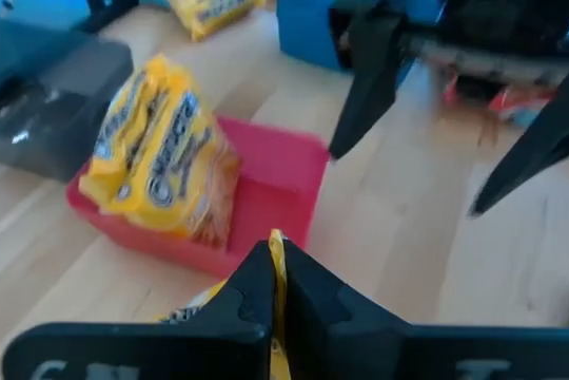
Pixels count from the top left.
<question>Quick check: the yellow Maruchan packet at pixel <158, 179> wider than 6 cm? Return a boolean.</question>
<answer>True</answer>
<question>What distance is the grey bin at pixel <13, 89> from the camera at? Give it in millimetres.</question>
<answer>429 mm.</answer>
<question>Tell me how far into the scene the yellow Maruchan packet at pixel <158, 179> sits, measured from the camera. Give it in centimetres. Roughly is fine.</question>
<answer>23 cm.</answer>
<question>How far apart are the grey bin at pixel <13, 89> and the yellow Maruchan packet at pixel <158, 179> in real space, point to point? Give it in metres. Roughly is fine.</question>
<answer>0.33 m.</answer>
